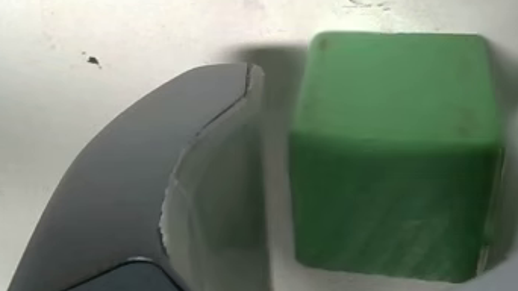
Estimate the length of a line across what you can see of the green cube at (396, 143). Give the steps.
Physical span ~ 5.4 cm
Edges: (394, 276), (399, 34)
Span in pixels = sqrt((399 - 394)**2 + (276 - 34)**2) = 242 px
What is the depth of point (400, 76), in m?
0.12
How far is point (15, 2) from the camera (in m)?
0.15
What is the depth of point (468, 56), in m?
0.13
